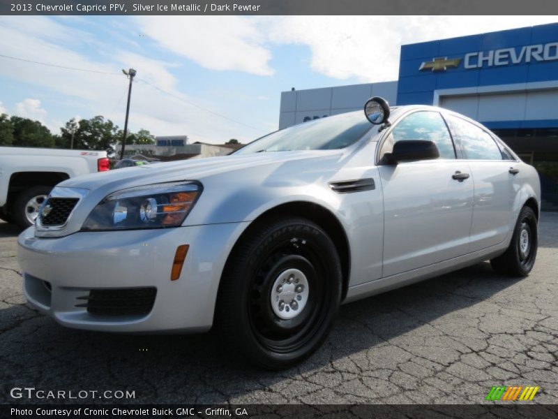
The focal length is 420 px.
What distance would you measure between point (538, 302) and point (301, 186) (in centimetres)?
259

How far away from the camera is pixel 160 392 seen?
2.00 meters

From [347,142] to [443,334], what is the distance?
1423 mm

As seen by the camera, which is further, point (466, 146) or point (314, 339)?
point (466, 146)

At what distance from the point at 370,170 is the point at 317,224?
52cm

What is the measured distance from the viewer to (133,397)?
6.37 feet

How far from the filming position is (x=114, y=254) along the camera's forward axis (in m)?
1.87

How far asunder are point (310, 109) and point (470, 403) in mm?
28846

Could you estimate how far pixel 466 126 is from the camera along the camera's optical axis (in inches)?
151

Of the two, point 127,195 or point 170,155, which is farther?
point 170,155

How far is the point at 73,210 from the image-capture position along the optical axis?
6.81 ft

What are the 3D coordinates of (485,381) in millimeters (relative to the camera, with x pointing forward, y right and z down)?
(2191, 1069, 889)

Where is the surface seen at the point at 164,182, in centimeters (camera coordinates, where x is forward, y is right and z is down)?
(204, -55, -13)

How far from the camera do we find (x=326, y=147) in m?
2.79

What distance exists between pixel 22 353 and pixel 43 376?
1.14 ft

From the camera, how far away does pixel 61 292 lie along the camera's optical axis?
1.99 m

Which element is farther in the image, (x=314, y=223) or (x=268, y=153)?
(x=268, y=153)

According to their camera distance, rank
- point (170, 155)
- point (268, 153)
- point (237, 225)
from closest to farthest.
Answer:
point (237, 225)
point (268, 153)
point (170, 155)

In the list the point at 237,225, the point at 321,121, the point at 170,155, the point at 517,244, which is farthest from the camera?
the point at 170,155

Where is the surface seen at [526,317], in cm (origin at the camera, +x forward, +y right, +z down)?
(320, 187, 81)

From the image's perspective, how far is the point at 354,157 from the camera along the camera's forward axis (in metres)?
2.62

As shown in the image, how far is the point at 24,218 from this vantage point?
6.34 meters

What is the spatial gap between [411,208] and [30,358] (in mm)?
2419
